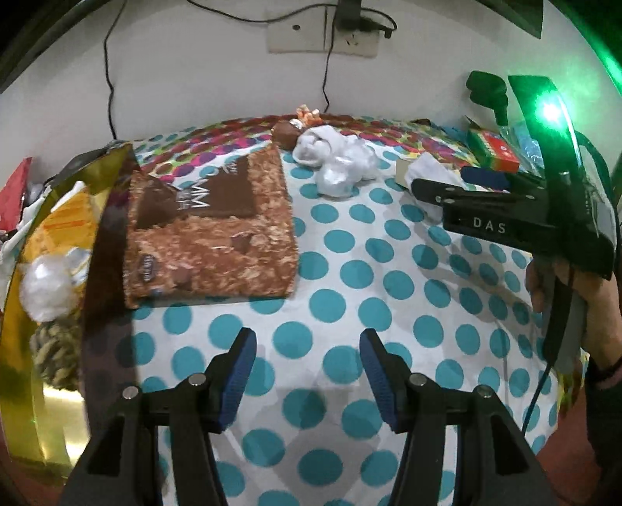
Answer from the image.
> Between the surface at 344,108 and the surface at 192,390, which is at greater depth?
surface at 344,108
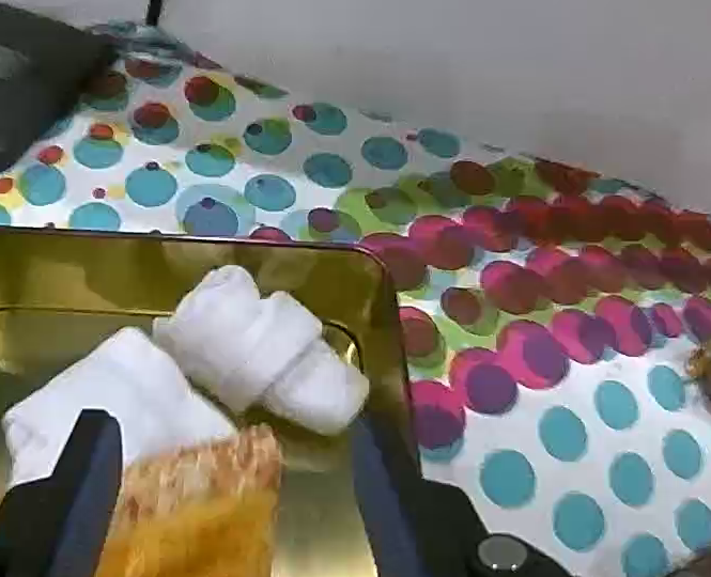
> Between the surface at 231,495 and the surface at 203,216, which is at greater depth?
surface at 203,216
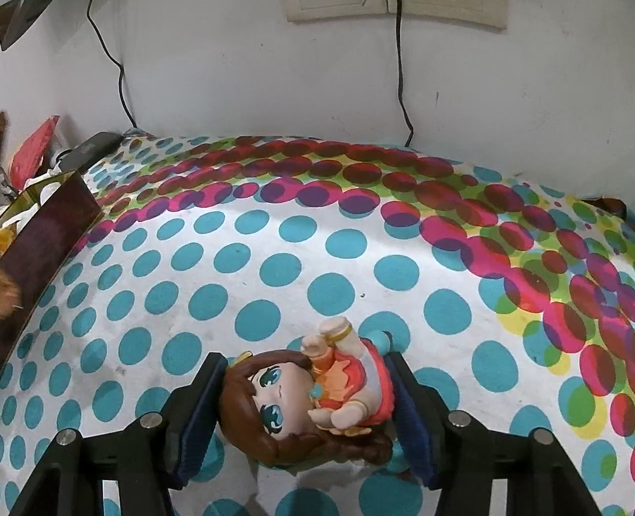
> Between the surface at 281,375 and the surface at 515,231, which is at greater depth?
surface at 515,231
